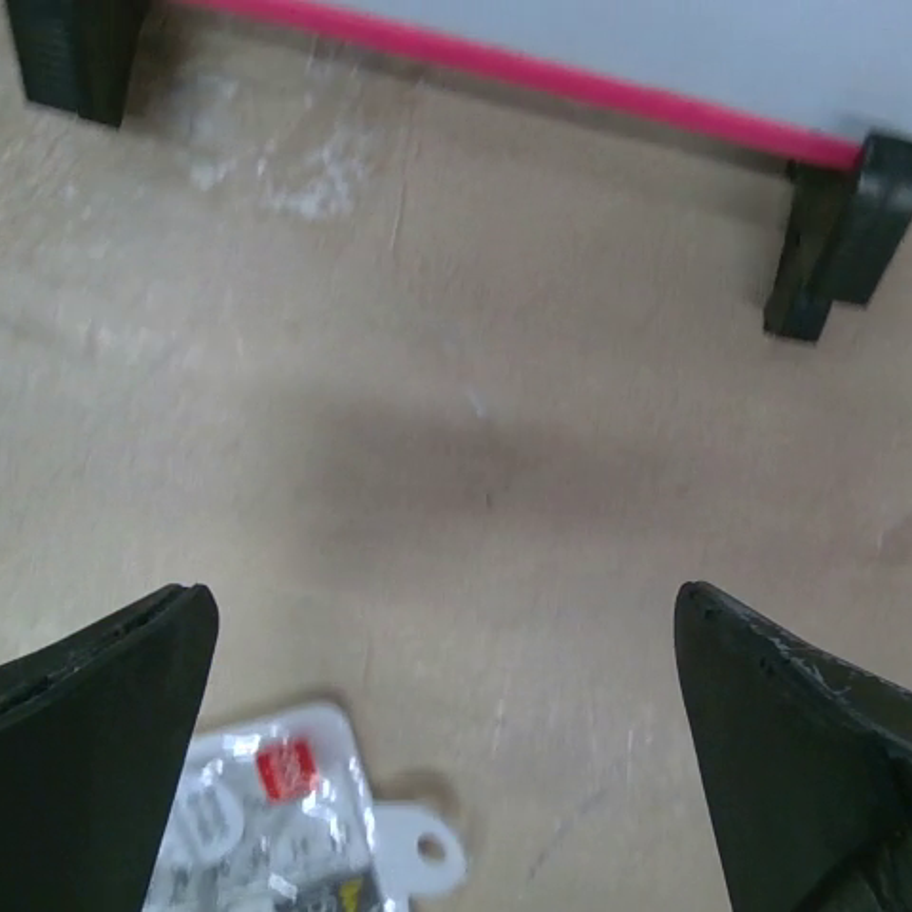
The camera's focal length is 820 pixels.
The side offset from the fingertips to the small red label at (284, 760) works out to 4.0cm to the left.
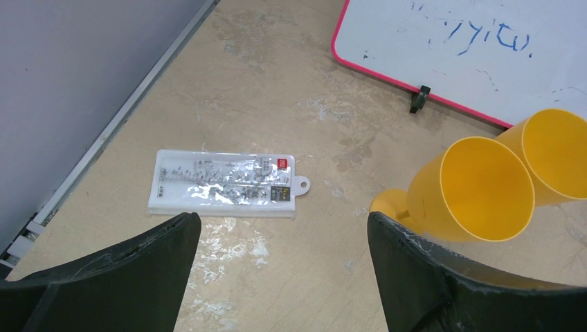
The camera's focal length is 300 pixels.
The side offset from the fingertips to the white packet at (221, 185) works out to 8.8cm to the left.
